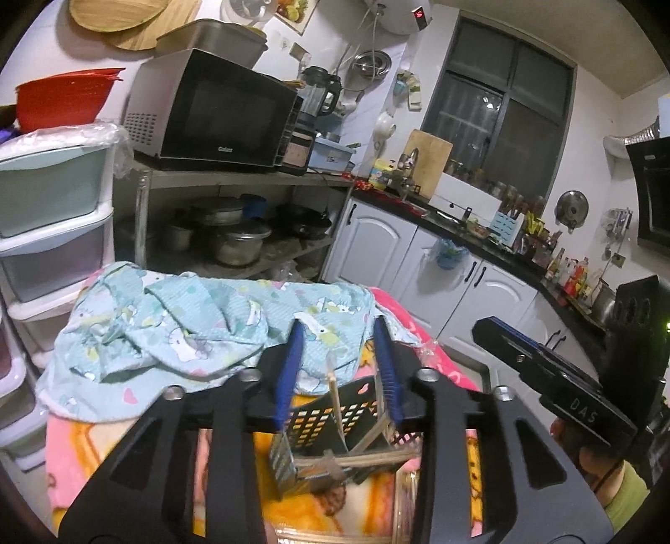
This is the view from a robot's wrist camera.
Of the light-blue cartoon cloth at (168, 327) and the black perforated utensil basket at (335, 414), the one farther from the camera is the light-blue cartoon cloth.
Of the spot at pixel (144, 160) and the spot at pixel (261, 446), the one farther from the camera is the spot at pixel (144, 160).
Of the spot at pixel (476, 137) and the spot at pixel (522, 271), the one farther from the camera is the spot at pixel (476, 137).
Of the spot at pixel (175, 162) and the spot at pixel (470, 231), the one farther from the camera is the spot at pixel (470, 231).
The spot at pixel (524, 186) lies at roughly 149.3 cm from the camera.
